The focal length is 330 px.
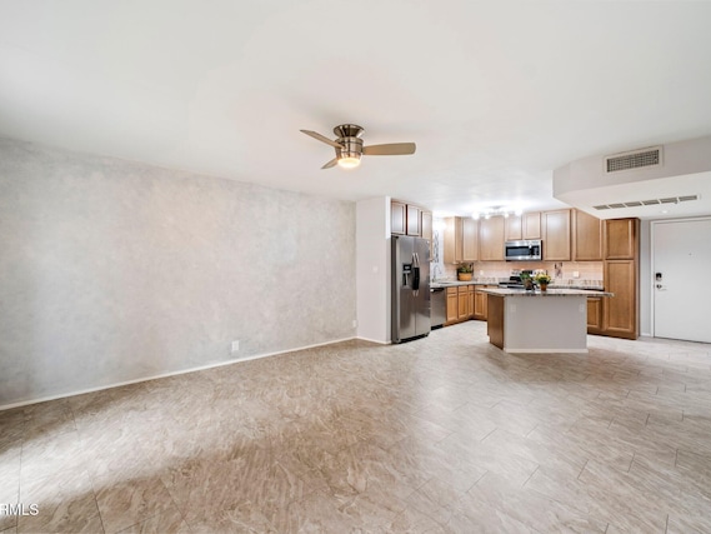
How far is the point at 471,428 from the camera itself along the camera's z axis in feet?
8.81

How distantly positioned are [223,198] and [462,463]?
3991 mm

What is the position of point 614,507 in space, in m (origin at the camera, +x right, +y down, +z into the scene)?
(1.42, 1.32, 1.82)

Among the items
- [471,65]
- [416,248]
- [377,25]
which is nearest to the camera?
[377,25]

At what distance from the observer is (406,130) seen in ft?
9.48

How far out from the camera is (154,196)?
3.79 metres

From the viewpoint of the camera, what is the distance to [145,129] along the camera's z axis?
284 cm

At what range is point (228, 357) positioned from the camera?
439 centimetres

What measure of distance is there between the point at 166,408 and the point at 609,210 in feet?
21.1

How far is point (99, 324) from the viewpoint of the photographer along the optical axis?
342 centimetres

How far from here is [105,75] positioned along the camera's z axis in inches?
80.0

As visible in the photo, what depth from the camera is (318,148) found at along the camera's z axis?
327 centimetres

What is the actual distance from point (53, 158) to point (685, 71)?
520cm

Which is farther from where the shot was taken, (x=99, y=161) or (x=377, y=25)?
(x=99, y=161)

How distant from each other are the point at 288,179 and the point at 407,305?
9.55ft

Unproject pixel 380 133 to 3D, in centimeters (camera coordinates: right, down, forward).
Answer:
(22, -120, 292)

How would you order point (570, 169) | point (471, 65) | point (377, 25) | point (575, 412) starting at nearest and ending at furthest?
point (377, 25) → point (471, 65) → point (575, 412) → point (570, 169)

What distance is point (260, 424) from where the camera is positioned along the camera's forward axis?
8.98ft

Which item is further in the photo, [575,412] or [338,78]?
[575,412]

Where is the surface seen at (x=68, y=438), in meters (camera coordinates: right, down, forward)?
(-2.25, 1.34, 2.49)

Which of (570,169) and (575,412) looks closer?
(575,412)

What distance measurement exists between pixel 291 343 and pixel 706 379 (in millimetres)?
5216

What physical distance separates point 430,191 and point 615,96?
9.84 feet
